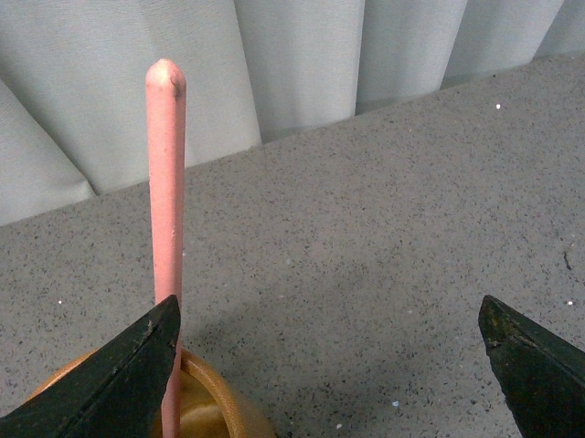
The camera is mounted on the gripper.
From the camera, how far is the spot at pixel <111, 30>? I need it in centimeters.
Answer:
Estimated at 24.2cm.
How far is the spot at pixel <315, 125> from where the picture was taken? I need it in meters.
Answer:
0.395m, roughly.
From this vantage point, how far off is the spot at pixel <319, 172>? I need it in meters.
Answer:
Close to 0.340m.
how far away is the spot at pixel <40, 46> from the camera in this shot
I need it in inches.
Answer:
9.7in.
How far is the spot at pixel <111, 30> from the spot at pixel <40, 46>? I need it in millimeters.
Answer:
About 52mm, straight-line.
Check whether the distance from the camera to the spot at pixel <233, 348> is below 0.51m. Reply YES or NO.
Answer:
YES.
